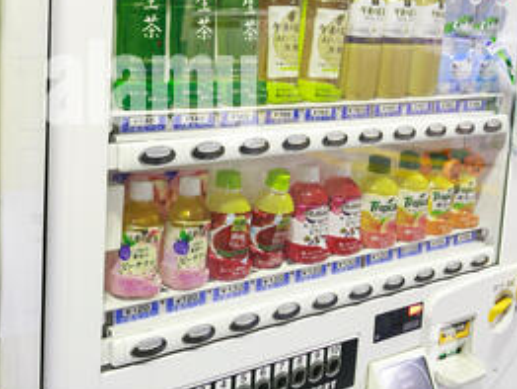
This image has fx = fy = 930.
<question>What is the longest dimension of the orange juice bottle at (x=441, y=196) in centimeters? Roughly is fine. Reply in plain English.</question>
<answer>Best guess, 13 cm.</answer>
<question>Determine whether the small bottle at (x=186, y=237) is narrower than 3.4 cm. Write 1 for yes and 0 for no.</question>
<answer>0</answer>
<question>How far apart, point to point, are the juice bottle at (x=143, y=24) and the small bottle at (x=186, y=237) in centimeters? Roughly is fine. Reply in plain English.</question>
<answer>It's about 28 cm.</answer>
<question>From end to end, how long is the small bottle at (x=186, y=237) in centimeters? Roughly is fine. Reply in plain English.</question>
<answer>15 cm.</answer>
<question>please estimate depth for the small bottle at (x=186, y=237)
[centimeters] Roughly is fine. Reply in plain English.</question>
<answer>119 cm, roughly.</answer>
